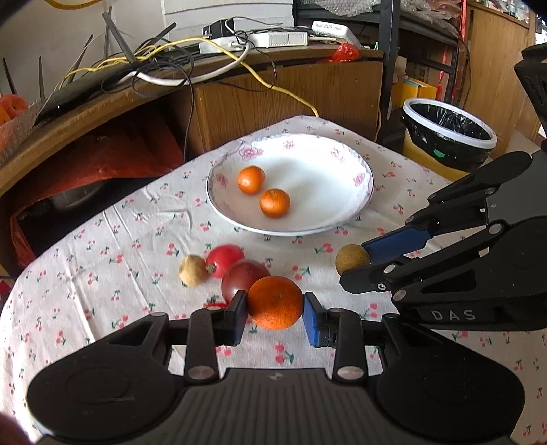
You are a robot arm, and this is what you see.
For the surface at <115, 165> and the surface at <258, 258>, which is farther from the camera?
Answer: surface at <115, 165>
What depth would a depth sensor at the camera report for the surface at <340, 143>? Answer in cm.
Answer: 30.6
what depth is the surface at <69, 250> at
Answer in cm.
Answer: 24.5
